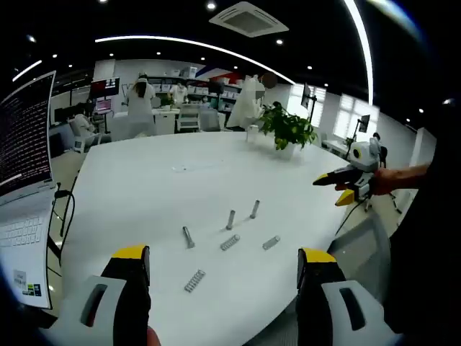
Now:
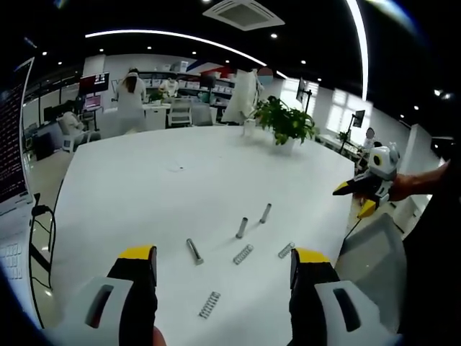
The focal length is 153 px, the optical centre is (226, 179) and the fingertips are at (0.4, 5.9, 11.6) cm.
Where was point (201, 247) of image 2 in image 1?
[194, 234]
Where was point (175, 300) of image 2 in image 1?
[166, 275]
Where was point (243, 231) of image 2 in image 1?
[232, 223]
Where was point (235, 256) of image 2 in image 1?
[223, 244]
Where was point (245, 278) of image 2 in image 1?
[229, 263]
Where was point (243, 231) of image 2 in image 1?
[231, 223]
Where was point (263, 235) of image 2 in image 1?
[251, 228]
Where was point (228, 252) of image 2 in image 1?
[217, 240]
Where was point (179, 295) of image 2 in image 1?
[170, 271]
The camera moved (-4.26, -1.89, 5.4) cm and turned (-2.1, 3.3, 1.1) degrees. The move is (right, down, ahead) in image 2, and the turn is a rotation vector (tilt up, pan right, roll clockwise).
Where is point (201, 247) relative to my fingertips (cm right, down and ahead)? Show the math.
Match in image 1: (194, 234)
Lens distortion: too large to triangulate
Depth ≈ 28.6 cm
Right of the camera ≈ -5.1 cm
Down from the camera ≈ 13.7 cm
From the fingertips = (right, down, depth) - fingertips = (-5.1, 13.7, 28.6) - (0.4, 5.9, 11.6) = (-5.5, 7.8, 17.0) cm
Would the fingertips close on that exact spot? no
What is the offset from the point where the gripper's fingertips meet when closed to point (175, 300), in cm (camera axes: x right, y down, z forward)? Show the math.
Match in image 1: (166, 275)
Lens distortion: too large to triangulate
Depth ≈ 17.9 cm
Right of the camera ≈ -8.3 cm
Down from the camera ≈ 19.6 cm
From the fingertips = (right, down, depth) - fingertips = (-8.3, 19.6, 17.9) - (0.4, 5.9, 11.6) = (-8.7, 13.7, 6.3) cm
Would the fingertips close on that exact spot? no
